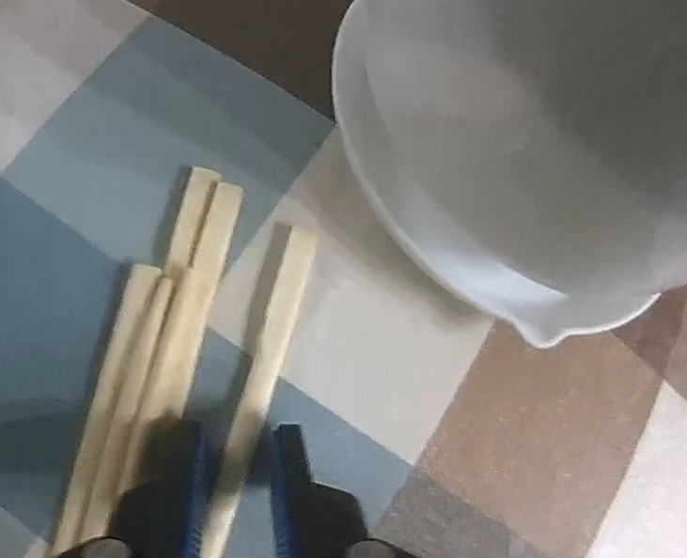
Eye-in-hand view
Query: closer to camera: the spot at pixel column 450, row 534 or the spot at pixel column 679, row 427?
Result: The spot at pixel column 450, row 534, by the look of it.
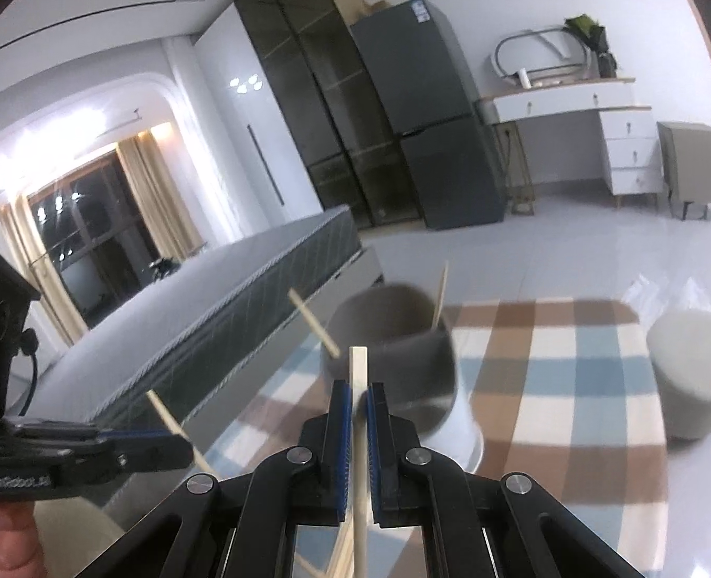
Query: closer to camera: the spot at pixel column 559, row 440 or the spot at pixel column 331, row 570?
Result: The spot at pixel column 331, row 570, by the look of it.
